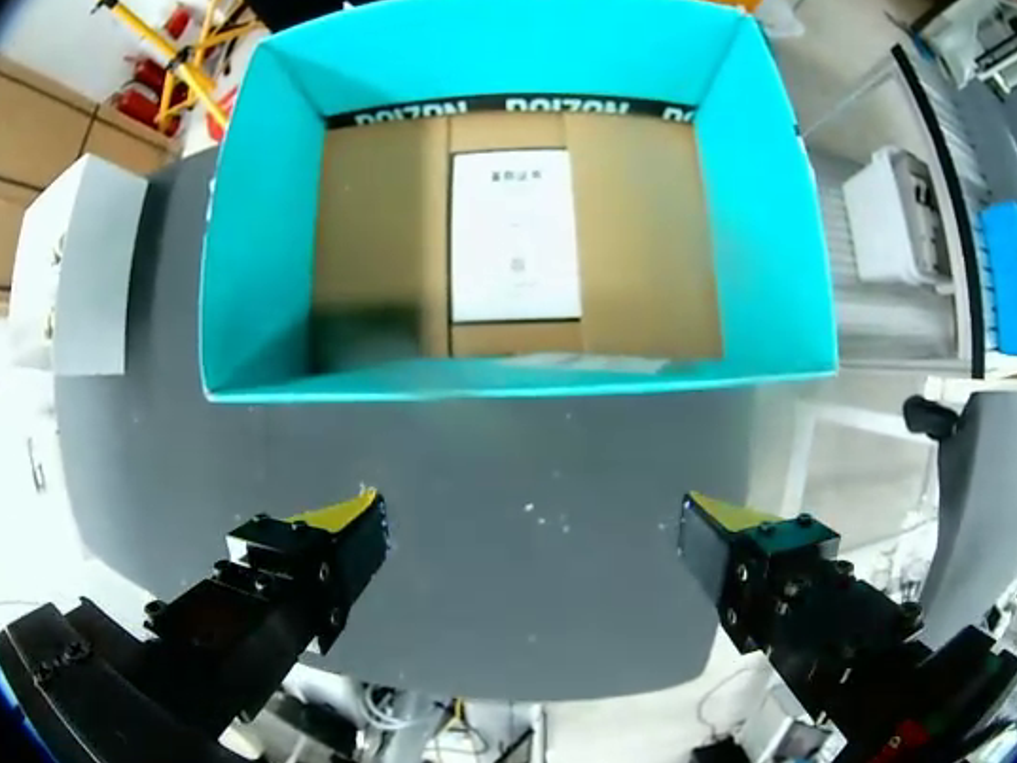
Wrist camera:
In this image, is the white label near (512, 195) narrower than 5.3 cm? nope
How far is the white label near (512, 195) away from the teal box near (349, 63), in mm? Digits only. 199
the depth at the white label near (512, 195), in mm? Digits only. 344
